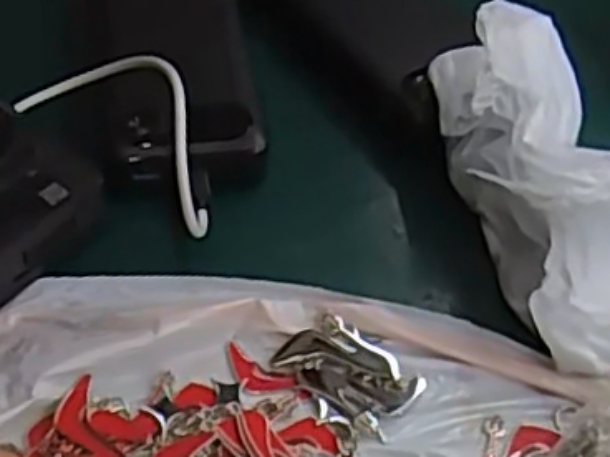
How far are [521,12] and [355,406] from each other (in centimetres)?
17.3

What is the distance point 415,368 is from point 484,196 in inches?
3.22

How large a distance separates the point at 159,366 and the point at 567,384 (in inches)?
6.03

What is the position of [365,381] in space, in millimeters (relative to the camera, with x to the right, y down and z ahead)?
(22, 57, 366)

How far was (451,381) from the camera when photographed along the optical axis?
0.37 metres

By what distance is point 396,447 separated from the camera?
13.81 inches

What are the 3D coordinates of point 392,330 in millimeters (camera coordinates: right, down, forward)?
(33, 40, 381)

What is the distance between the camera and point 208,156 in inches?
16.28

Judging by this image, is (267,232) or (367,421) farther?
(267,232)

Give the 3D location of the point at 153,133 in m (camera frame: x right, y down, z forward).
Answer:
(-0.065, -0.041, 0.413)

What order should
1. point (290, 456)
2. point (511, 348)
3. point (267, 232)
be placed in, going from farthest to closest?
point (267, 232) → point (511, 348) → point (290, 456)

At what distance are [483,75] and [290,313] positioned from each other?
4.80 inches

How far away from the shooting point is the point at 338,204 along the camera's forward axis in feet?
1.44

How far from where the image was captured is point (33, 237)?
0.36m

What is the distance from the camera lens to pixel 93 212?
394 mm

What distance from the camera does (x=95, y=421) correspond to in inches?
13.44

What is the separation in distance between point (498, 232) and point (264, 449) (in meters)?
0.14

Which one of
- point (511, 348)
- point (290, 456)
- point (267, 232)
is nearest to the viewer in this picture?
point (290, 456)

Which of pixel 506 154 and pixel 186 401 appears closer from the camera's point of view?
pixel 186 401

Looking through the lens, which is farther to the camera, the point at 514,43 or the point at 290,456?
the point at 514,43

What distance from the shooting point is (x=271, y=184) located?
447mm

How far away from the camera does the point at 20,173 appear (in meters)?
0.38

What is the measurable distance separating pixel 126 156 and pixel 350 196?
102 millimetres
